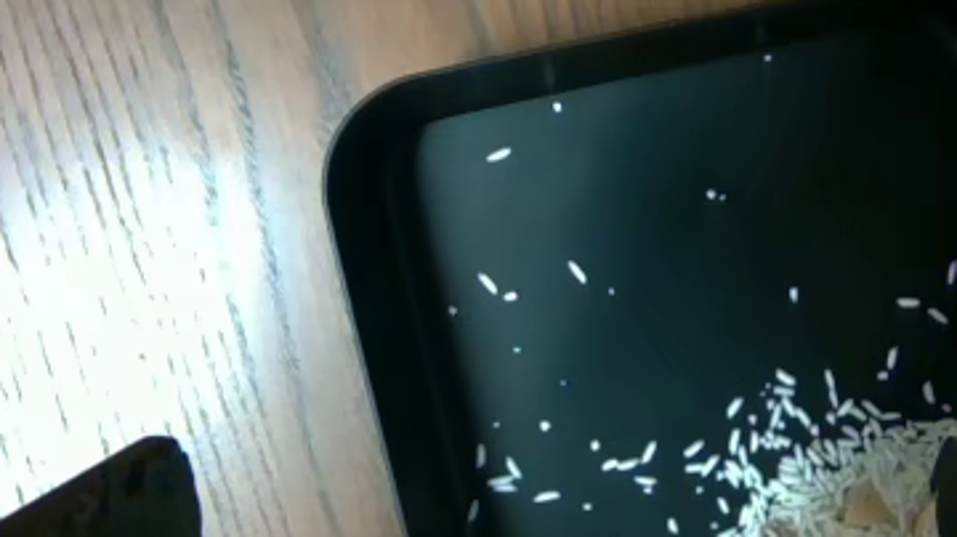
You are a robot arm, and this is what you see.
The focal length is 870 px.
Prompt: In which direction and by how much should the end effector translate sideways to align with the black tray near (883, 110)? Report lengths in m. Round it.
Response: Right by 0.09 m.

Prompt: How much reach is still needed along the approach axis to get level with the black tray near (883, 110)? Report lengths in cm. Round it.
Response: 16 cm.

